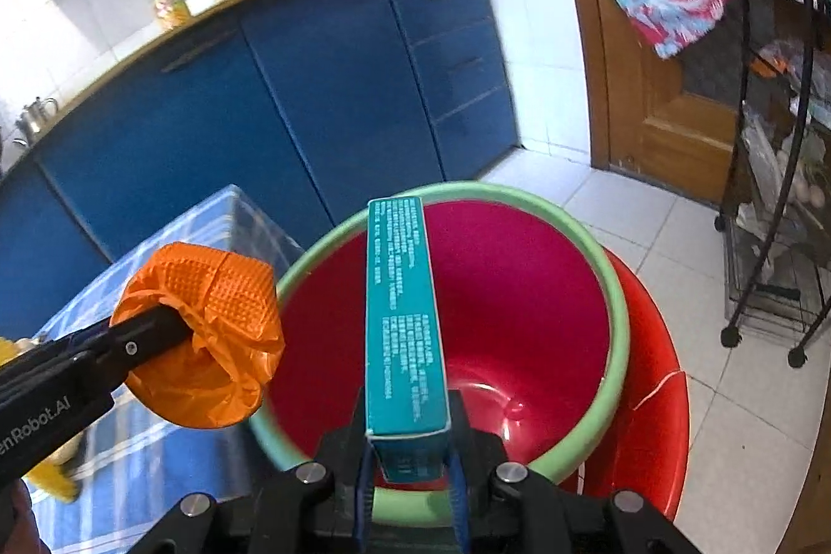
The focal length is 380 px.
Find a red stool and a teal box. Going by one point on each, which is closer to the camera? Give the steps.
Red stool: pixel (641, 453), depth ≈ 19.3 cm
Teal box: pixel (405, 362), depth ≈ 9.4 cm
Compare the depths: 9.4 < 19.3
Closer to the camera: teal box
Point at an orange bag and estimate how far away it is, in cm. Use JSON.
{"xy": [210, 382], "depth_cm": 14.5}
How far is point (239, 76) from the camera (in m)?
0.612
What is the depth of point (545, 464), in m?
0.154
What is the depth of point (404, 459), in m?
0.093
